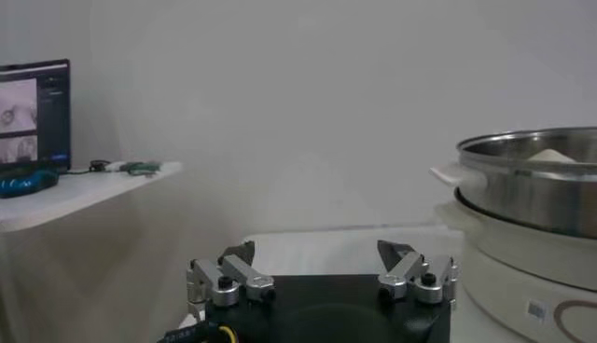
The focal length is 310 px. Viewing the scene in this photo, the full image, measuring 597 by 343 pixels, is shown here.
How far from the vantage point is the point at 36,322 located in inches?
37.22

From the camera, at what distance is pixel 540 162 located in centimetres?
30.2

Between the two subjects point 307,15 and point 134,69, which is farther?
point 134,69

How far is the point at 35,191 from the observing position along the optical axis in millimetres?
461

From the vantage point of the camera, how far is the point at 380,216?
28.88 inches

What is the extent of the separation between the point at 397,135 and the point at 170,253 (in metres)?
0.67

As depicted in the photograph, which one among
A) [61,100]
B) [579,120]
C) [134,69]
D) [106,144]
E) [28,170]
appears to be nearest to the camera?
[28,170]

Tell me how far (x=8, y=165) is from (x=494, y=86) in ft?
3.48

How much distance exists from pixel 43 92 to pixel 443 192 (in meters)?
0.93

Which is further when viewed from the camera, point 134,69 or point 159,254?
point 159,254

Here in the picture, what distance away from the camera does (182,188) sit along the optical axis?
2.591 feet

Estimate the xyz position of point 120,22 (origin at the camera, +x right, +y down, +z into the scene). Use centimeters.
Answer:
(-43.1, -36.1, 72.3)

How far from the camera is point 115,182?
49.2 centimetres

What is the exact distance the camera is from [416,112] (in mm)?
671

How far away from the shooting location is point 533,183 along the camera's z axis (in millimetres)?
311

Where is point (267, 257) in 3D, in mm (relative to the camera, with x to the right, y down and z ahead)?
(-72, 174, 641)

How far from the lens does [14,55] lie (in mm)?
778

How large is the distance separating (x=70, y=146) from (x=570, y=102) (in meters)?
1.06

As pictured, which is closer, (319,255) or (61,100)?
(319,255)

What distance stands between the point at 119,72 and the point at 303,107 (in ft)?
1.53

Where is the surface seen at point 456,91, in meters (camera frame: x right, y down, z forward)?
(0.331, -0.176, 0.650)

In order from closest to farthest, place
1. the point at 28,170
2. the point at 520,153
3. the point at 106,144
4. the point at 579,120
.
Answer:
the point at 520,153, the point at 28,170, the point at 579,120, the point at 106,144

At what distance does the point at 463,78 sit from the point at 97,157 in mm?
910
